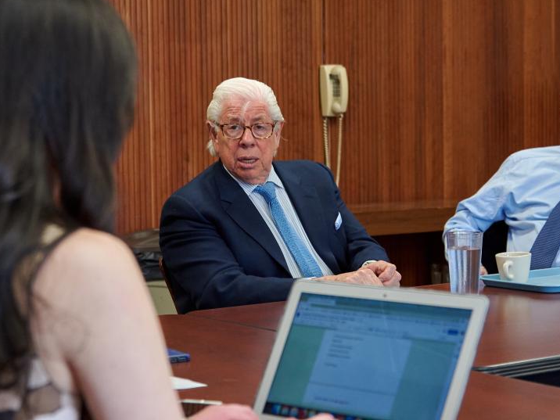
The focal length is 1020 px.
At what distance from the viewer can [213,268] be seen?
276 cm

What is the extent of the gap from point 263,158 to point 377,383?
187 centimetres

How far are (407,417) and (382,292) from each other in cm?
16

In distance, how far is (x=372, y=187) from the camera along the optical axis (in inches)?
215

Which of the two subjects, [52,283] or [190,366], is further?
[190,366]

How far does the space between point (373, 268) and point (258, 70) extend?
7.52 ft

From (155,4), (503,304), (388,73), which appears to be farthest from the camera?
(388,73)

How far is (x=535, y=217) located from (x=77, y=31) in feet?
9.93

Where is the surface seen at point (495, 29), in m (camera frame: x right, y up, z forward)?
(1.23, 1.03, 5.89)

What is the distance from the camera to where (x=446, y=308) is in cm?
122

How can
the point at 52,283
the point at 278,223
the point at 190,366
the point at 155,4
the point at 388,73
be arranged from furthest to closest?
the point at 388,73
the point at 155,4
the point at 278,223
the point at 190,366
the point at 52,283

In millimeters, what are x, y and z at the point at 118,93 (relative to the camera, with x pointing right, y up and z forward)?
(-150, 108, 942)

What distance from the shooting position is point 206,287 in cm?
273

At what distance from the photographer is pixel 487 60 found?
587 centimetres

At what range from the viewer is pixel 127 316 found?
0.87 m

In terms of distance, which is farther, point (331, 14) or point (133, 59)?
point (331, 14)

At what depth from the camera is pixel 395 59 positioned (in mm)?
5457

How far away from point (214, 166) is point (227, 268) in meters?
0.42

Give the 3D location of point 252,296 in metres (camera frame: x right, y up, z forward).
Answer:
(-0.07, -0.23, 2.65)

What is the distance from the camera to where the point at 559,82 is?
20.4 feet

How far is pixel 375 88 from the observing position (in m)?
5.39

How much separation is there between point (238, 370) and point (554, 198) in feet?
7.70
